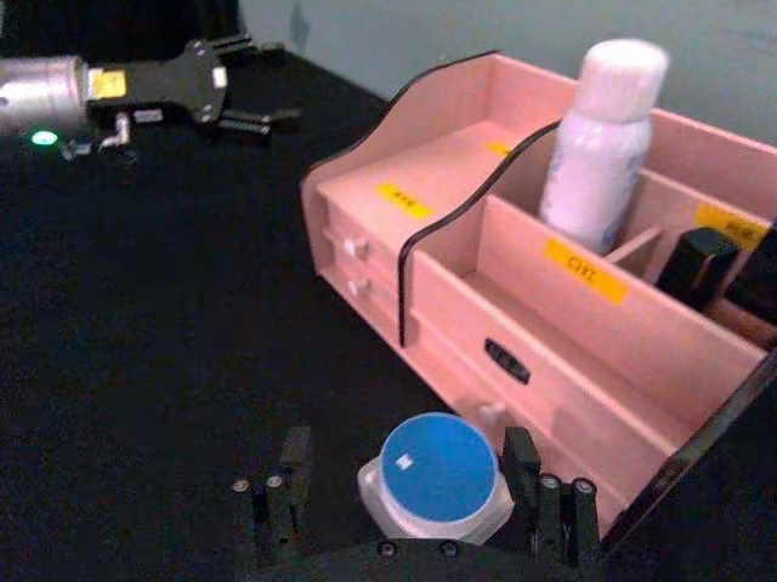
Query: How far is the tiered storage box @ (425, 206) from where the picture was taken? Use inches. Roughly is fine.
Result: 13 inches.
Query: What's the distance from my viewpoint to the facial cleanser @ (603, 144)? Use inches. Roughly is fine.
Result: 9 inches.
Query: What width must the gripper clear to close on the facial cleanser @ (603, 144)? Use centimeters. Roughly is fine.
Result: 4 centimeters.
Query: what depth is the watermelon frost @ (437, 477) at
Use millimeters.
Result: 214 millimeters.
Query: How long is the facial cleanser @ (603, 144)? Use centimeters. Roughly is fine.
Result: 10 centimeters.
